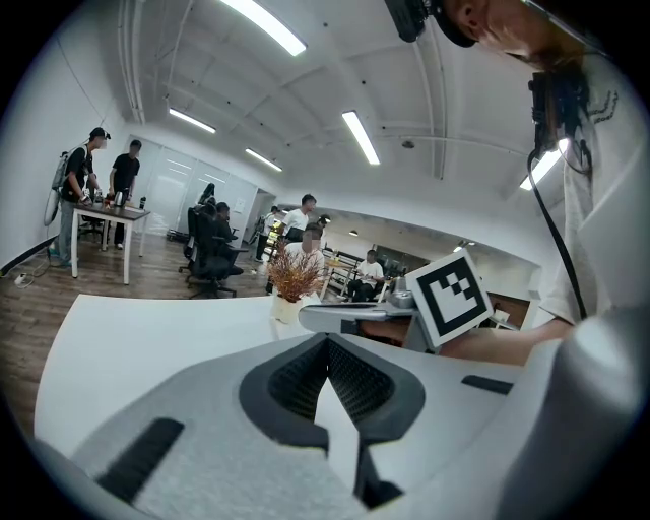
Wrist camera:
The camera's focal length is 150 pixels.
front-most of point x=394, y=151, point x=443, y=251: point x=394, y=151
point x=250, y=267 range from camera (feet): 10.7
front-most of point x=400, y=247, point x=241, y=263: point x=241, y=263
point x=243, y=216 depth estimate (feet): 15.9
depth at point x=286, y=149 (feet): 14.0
